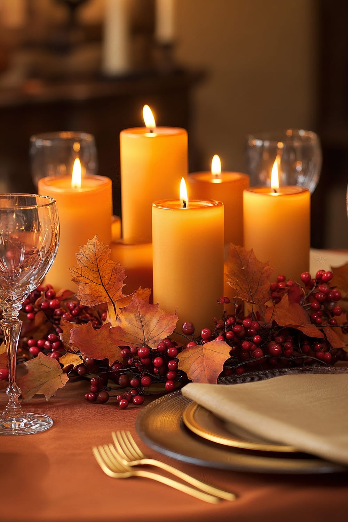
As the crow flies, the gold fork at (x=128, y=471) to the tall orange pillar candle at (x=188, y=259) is 30.2 cm.
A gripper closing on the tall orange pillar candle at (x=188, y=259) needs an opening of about 7.3 cm.
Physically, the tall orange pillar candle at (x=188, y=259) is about 14.5 cm in length.
